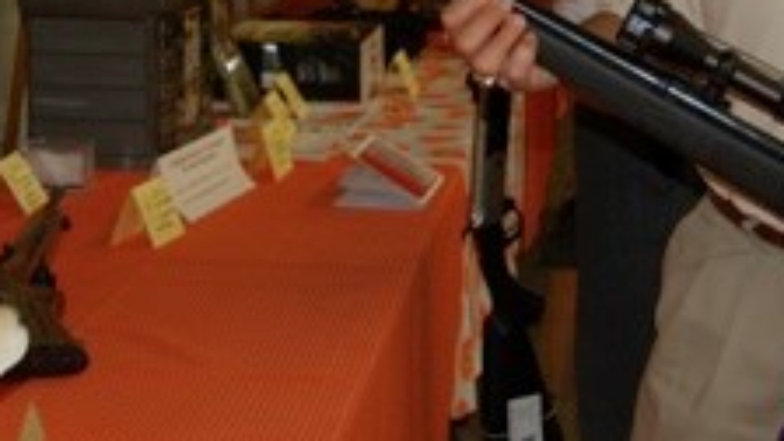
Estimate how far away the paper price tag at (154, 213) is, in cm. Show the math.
Endpoints: (114, 228), (186, 228)
Physical size ~ 7.2 cm
Apparent size = 186 - 114 = 72 px
Focal length ~ 1880 px
Distance from the camera = focal length * physical size / apparent size = 1880 * 7.2 / 72 = 188.0 cm
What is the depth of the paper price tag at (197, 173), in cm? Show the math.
Endpoints: (155, 178), (235, 134)
Physical size ~ 9.8 cm
Apparent size = sqrt((235 - 155)**2 + (178 - 134)**2) = 91 px
Distance from the camera = focal length * physical size / apparent size = 1880 * 9.8 / 91 = 202.5 cm
